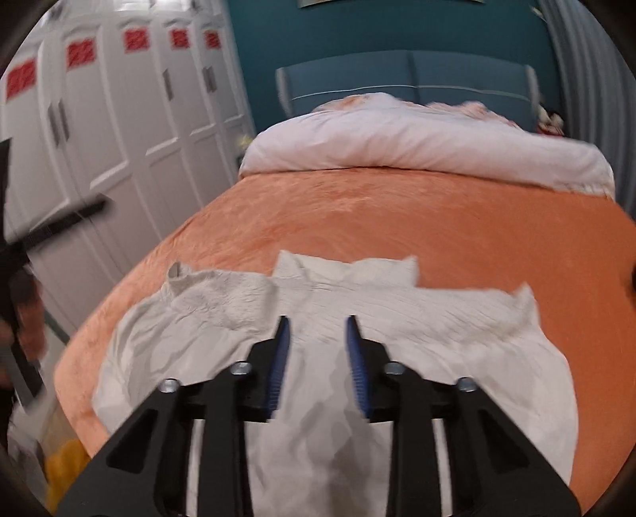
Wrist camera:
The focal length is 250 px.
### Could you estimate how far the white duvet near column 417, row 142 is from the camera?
~69.7 cm

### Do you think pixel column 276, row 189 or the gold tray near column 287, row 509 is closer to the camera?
Not in the image

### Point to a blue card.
Not found

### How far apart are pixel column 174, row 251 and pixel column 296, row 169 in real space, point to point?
~59.0 cm

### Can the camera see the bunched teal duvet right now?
No

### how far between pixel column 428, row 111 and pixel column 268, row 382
~120.4 cm

